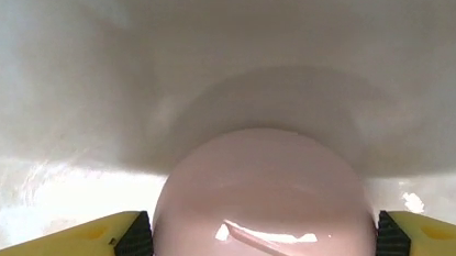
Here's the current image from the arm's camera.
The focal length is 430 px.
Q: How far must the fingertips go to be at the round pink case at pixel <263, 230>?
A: about 0.2 inches
